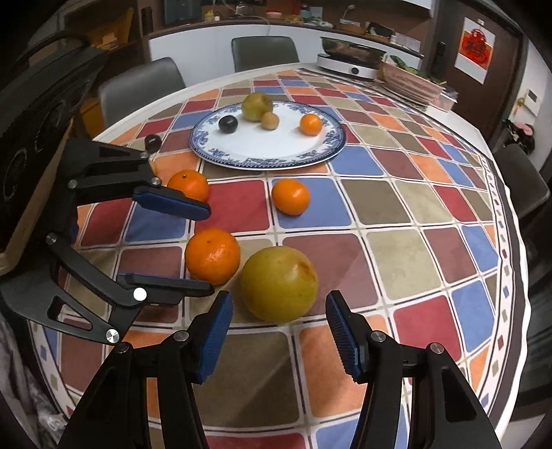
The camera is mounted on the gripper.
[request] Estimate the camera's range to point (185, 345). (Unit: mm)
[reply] 70 millimeters
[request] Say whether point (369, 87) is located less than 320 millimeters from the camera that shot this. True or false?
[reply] False
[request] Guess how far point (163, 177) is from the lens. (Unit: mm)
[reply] 221 millimeters
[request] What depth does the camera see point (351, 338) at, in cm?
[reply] 7.6 centimeters
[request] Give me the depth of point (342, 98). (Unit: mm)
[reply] 405 millimeters
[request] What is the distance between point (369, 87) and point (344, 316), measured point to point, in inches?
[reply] 29.1 inches
